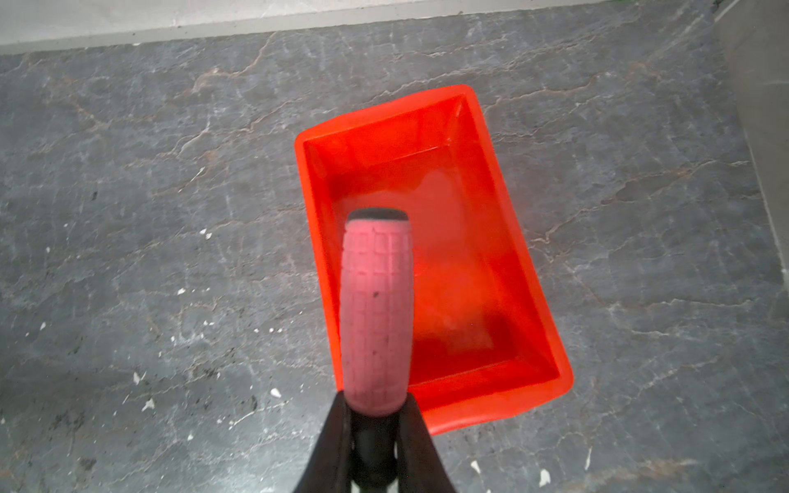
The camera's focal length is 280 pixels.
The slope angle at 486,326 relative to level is 1°.
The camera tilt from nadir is 12°.
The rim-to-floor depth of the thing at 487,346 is 59 mm.
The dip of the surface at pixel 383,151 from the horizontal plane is 88°.
